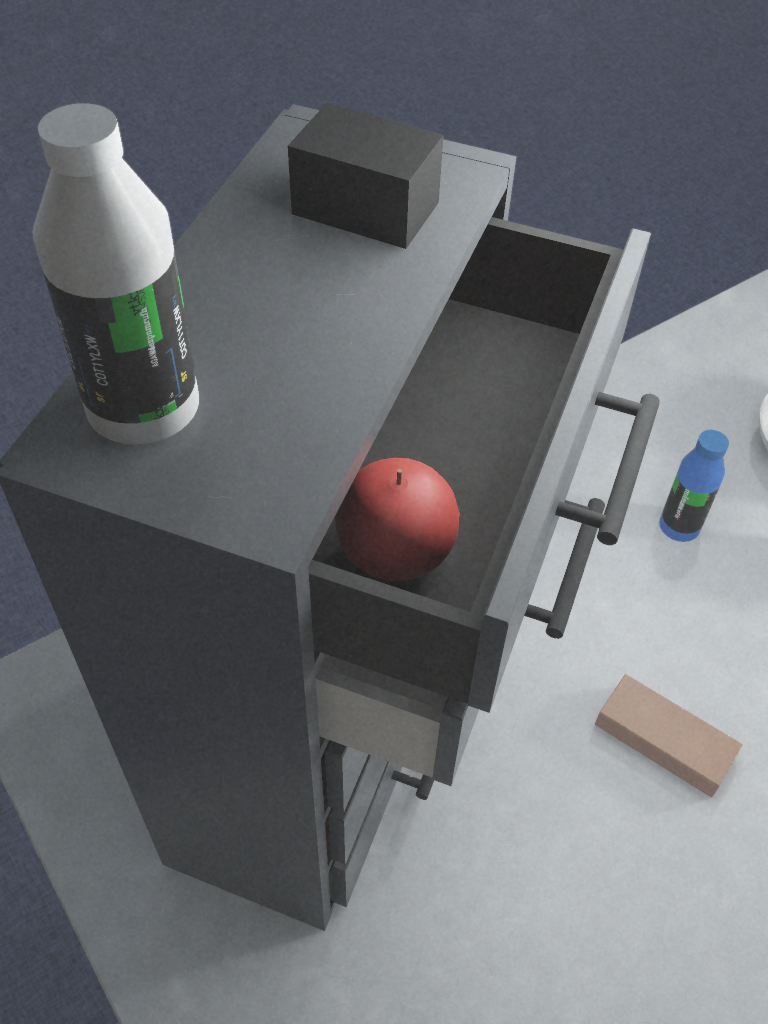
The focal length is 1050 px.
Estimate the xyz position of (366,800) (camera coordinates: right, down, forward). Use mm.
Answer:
(-13, 222, 806)

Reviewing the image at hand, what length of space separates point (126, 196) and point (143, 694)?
1.062 ft

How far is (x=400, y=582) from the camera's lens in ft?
1.916

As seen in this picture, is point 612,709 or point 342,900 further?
point 612,709

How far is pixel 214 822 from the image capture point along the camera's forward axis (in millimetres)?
773

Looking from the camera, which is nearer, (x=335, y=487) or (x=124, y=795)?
(x=335, y=487)

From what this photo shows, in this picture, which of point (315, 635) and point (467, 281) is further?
point (467, 281)

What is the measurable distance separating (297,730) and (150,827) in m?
0.317

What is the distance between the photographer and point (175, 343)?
47.7 cm

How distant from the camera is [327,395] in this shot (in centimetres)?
53.2

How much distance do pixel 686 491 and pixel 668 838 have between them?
0.352 metres

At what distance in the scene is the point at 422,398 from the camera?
672 millimetres

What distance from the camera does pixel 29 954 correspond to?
5.646ft

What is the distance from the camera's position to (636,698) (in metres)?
0.996

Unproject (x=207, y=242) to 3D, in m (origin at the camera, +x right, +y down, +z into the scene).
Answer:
(-0.102, -0.156, 0.605)

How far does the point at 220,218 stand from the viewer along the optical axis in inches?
24.36

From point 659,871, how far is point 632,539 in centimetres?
36.5

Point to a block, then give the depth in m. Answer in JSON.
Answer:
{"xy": [365, 174], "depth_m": 0.578}
